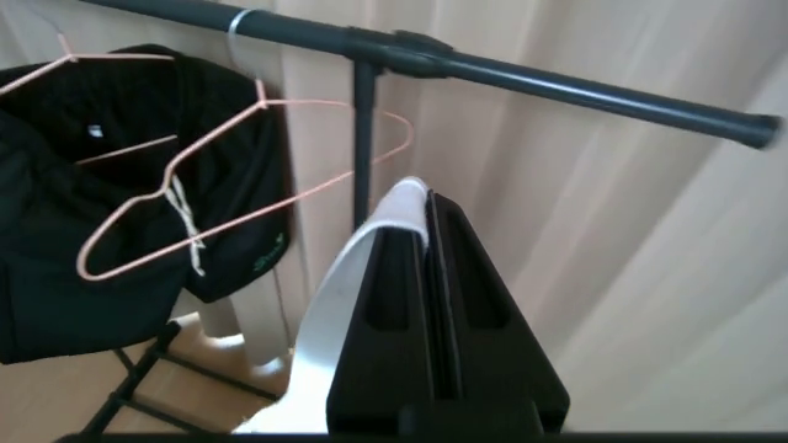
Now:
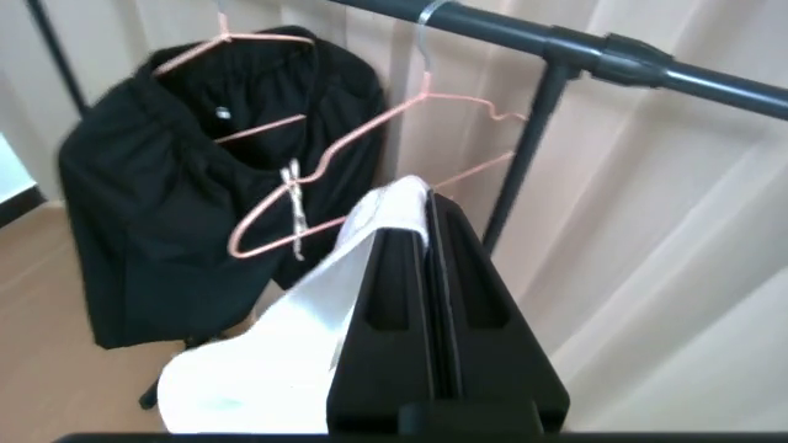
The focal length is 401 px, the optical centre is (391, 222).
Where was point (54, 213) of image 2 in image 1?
out of view
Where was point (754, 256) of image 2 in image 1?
[633, 228]
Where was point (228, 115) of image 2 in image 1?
[100, 133]
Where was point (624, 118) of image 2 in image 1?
[499, 108]
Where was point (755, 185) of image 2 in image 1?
[617, 160]
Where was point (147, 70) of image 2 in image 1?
out of view
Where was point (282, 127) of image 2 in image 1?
[156, 147]
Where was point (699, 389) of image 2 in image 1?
[619, 359]
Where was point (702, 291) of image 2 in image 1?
[598, 265]
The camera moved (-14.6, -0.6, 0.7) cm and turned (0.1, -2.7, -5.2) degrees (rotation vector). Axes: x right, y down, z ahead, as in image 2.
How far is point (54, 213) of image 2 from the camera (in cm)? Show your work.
In image 1: out of view, so can't triangulate
Depth ≈ 168.0 cm
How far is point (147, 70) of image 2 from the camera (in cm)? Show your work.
In image 1: out of view, so can't triangulate
Depth ≈ 46.5 cm
